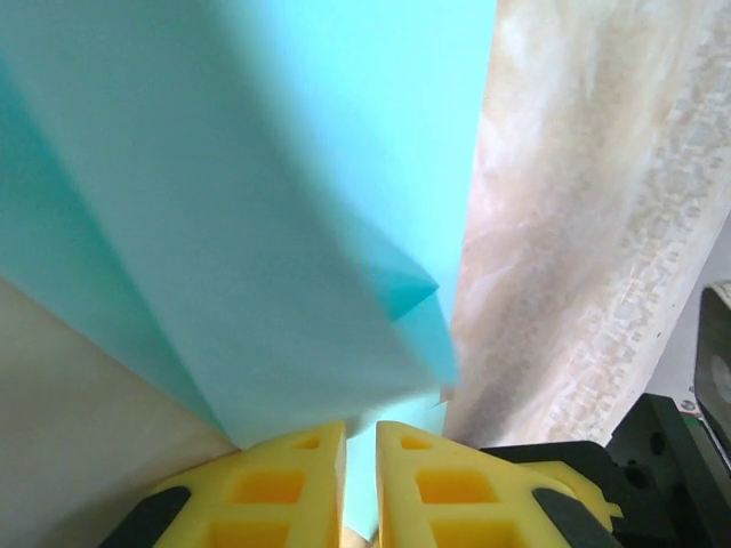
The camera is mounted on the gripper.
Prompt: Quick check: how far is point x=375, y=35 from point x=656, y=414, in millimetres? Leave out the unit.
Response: 120

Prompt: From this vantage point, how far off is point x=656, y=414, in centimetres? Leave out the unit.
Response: 12.0

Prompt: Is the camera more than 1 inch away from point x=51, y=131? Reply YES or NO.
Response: YES

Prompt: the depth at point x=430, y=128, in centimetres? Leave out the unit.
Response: 7.9

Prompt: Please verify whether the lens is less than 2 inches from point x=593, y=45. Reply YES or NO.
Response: NO

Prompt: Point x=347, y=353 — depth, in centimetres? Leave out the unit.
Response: 8.0

